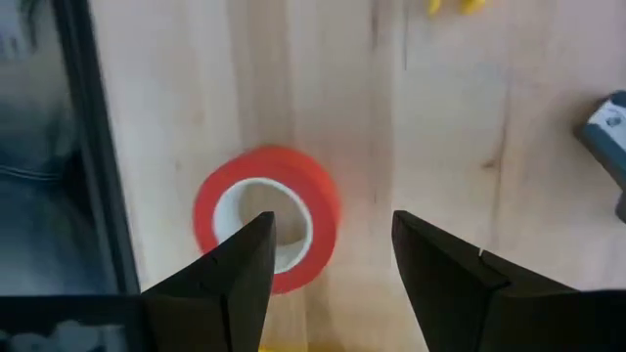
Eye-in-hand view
Is the black frame rail @ 98,147 within 30 cm of the gripper's fingertips in a straight line?
Yes
The black frame rail @ 98,147 stays put; if you carried the red tape roll @ 326,207 there, would you move it right or left across the image?
Left
The black frame rail @ 98,147 remains still. In the picture, must the red tape roll @ 326,207 travel down or up to get to it?
Up
